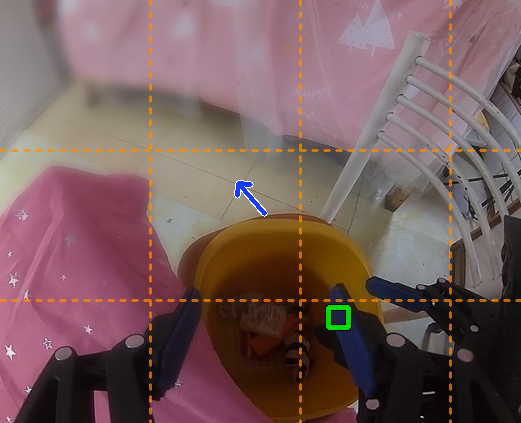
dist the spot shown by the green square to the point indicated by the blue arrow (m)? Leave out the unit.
1.042
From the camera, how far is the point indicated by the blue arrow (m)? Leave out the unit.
1.119
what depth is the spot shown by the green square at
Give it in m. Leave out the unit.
0.099
